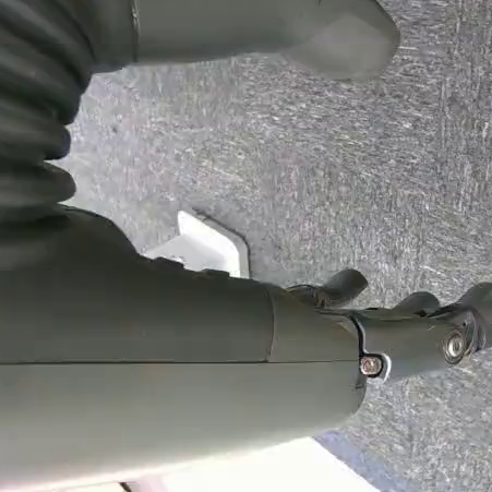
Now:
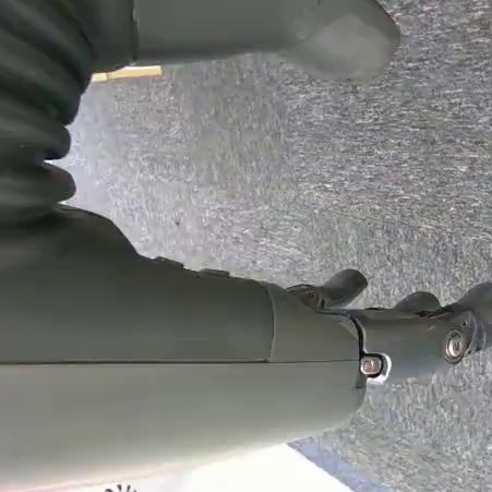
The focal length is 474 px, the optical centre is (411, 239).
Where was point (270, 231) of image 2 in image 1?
[212, 154]
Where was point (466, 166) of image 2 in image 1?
[410, 123]
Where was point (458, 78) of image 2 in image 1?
[413, 35]
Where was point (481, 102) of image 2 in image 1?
[432, 64]
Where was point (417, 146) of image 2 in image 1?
[366, 96]
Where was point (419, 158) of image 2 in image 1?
[367, 107]
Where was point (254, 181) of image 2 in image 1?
[201, 100]
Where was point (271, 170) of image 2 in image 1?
[219, 92]
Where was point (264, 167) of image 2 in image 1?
[212, 88]
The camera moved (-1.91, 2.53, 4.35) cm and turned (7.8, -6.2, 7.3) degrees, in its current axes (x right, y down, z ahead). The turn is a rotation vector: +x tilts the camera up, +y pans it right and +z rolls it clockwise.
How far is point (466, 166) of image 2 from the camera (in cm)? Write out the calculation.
In image 1: (410, 123)
Lens distortion: small
With the camera's turn undone = (410, 123) rotated by (-7.8, 6.2, -7.3) degrees = (450, 187)
Disparity in y = 187 - 166 = 21 px
Pixels from centre = 187 - 239 = -52 px
Depth = (focal length * move down - pixels from centre * move ahead) / disparity = (474 * 2.53 - (-52) * 4.35) / 21 = (1199.22 - (-226.2)) / 21 = 1425.42 / 21 = 67.9 cm
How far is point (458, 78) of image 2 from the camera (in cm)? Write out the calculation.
In image 1: (413, 35)
Lens distortion: small
With the camera's turn undone = (413, 35) rotated by (-7.8, 6.2, -7.3) degrees = (442, 105)
Disparity in y = 105 - 78 = 27 px
Pixels from centre = 105 - 239 = -134 px
Depth = (focal length * move down - pixels from centre * move ahead) / disparity = (474 * 2.53 - (-134) * 4.35) / 27 = (1199.22 - (-582.9)) / 27 = 1782.12 / 27 = 66.0 cm
